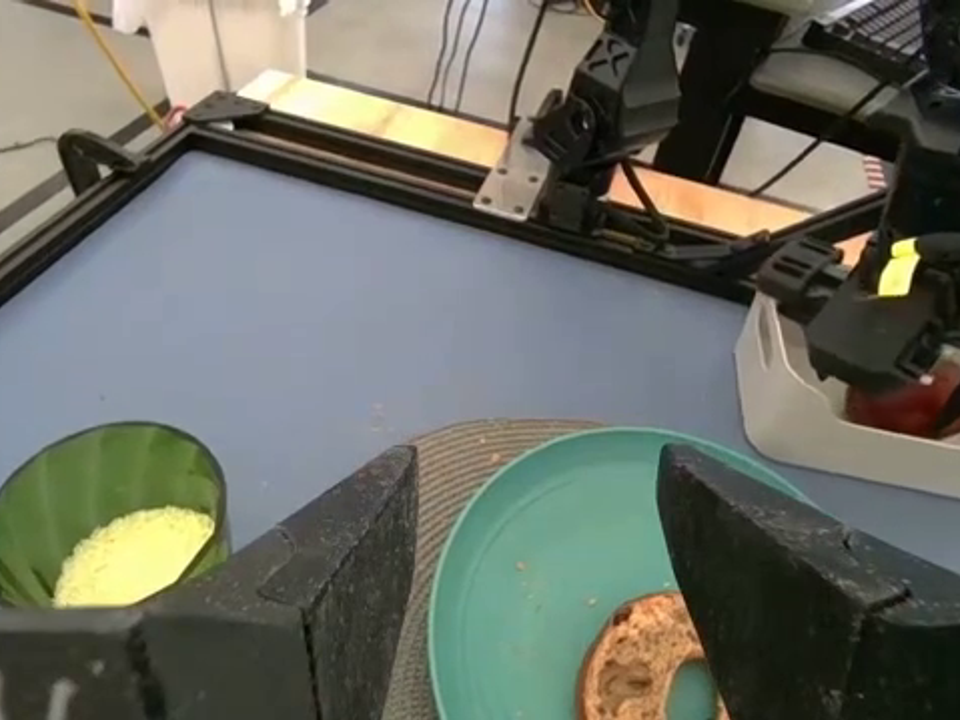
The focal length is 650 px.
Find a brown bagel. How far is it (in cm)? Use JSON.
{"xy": [646, 644], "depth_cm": 32.4}
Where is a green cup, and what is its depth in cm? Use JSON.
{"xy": [129, 468], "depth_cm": 29.2}
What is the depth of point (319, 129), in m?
0.644
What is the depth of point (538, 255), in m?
0.572
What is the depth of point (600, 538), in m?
0.386
